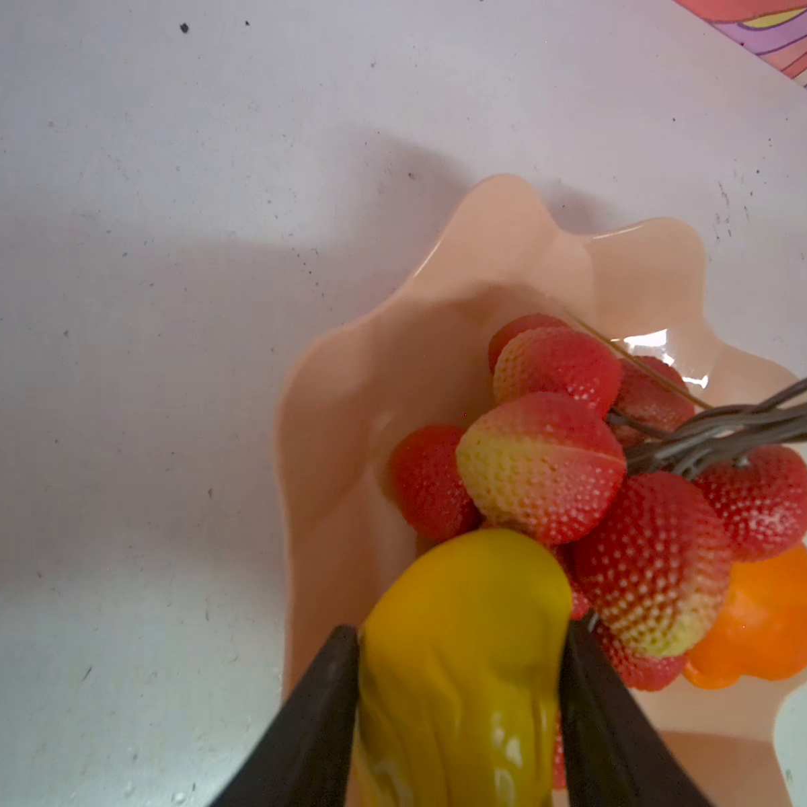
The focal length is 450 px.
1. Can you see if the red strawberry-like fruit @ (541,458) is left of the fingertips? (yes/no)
No.
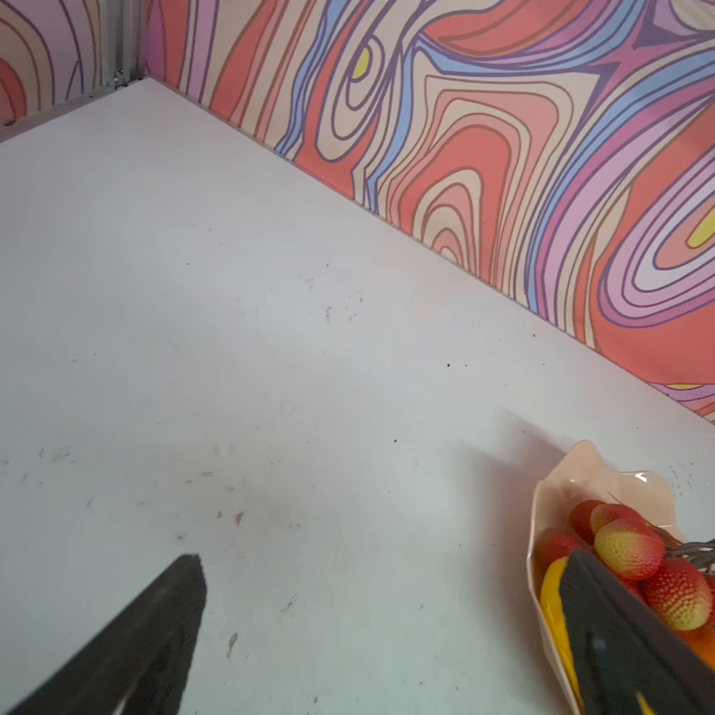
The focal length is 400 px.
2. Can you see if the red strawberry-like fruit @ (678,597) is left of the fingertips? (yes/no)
No.
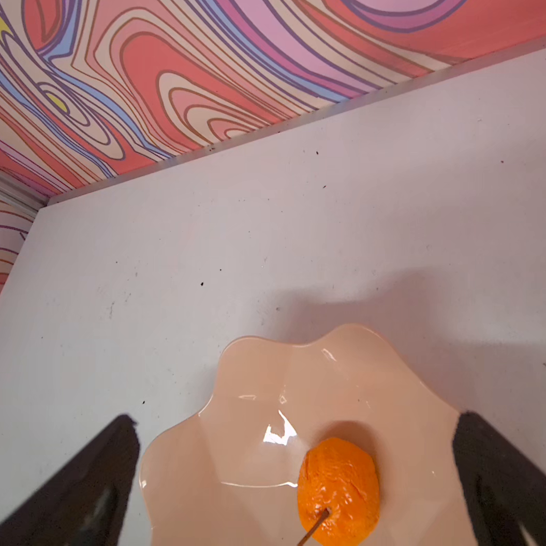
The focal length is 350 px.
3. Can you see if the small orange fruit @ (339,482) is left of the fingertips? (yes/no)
No.
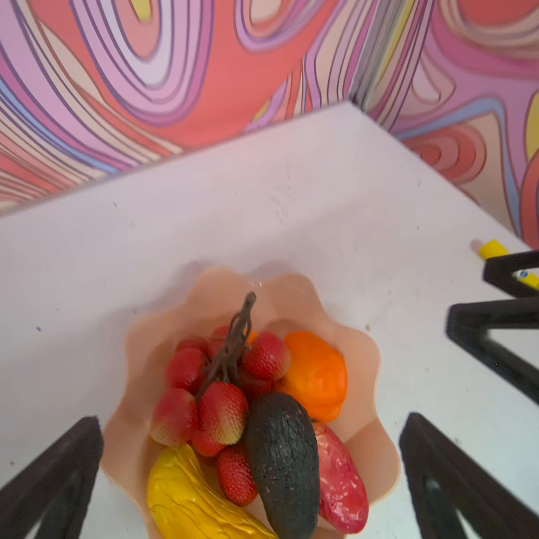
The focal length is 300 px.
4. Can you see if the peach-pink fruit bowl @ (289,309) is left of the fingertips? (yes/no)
No.
